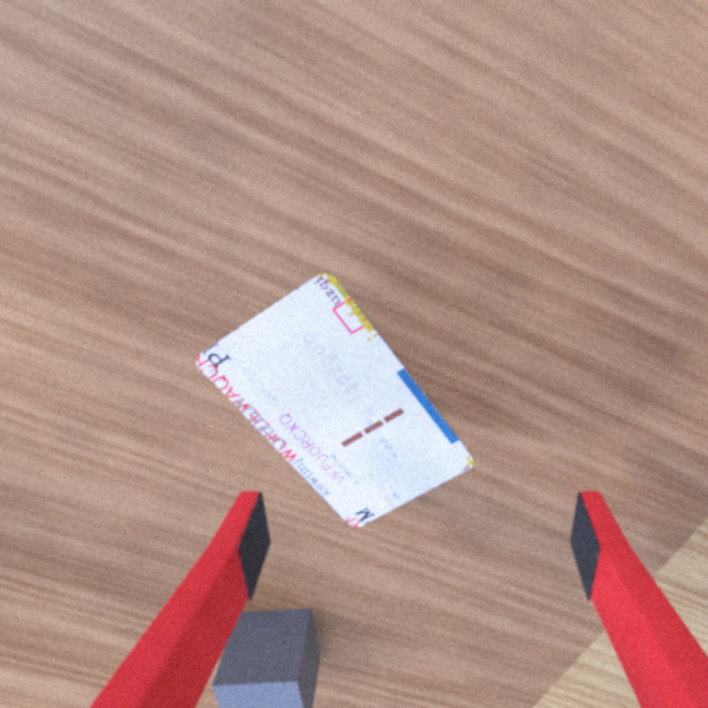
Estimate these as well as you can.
Query: In the wrist camera's image, what's the vertical gap between the card at [337, 401] and the gripper's pointing direction (cm)?
Result: 1.2 cm up.
Query: In the wrist camera's image, what's the vertical gap between the cube at [269, 661] and the gripper's pointing direction?
[A] 8.7 cm down
[B] 8.7 cm up
Result: A
Query: In the wrist camera's image, what's the vertical gap between the spot at pixel [269, 151] and the gripper's pointing direction?
[A] 9.0 cm down
[B] 9.0 cm up
Result: B
